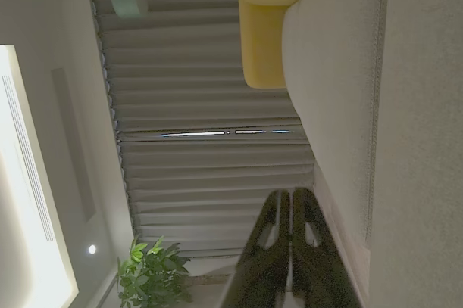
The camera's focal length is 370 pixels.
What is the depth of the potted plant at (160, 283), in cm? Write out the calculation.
Physical size ~ 62.9 cm
Edge pixels: (117, 287), (187, 282)
Size in pixels = sqrt((187 - 117)**2 + (287 - 282)**2) = 70 px
Depth = focal length * physical size / size in pixels = 370 * 62.9 / 70 = 332.5 cm
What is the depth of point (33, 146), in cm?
286.1
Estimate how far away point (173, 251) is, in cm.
344.8
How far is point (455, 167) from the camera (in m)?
0.224
